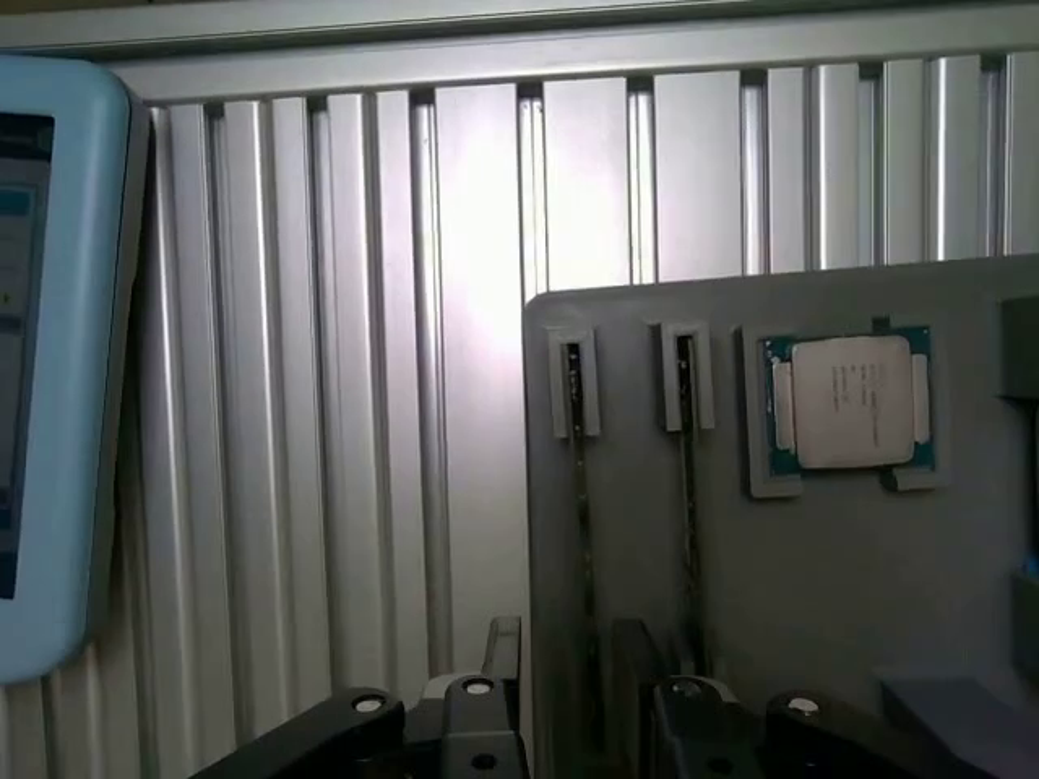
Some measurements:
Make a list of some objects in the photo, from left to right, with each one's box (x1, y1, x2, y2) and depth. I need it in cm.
- light blue tablet device: [0, 55, 148, 683], 21.0 cm
- black plastic part: [195, 688, 404, 779], 8.9 cm
- gray plastic tray: [524, 258, 1039, 777], 22.3 cm
- black plastic part: [1000, 297, 1039, 401], 20.4 cm

